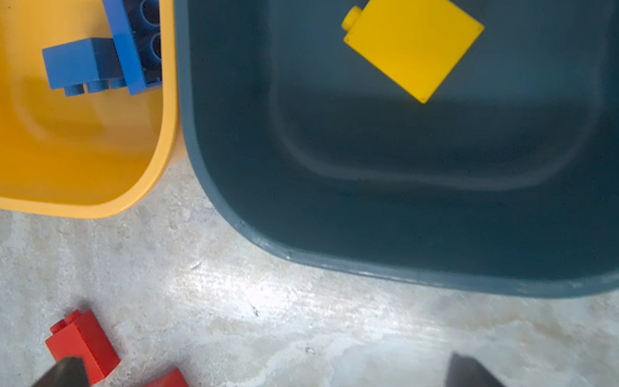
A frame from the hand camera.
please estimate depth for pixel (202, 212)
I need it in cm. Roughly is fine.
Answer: Around 23 cm
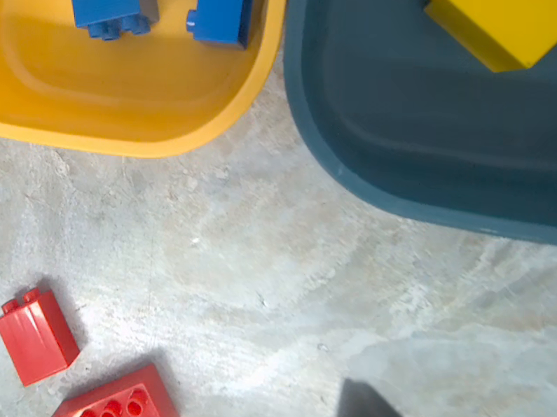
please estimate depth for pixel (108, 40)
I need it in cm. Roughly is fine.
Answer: Around 22 cm
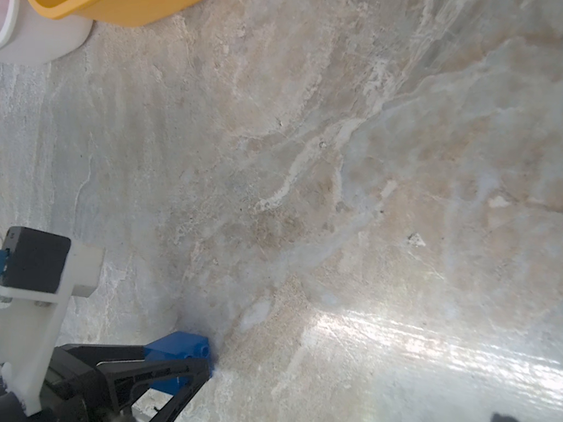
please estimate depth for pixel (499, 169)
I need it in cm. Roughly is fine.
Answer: Around 16 cm
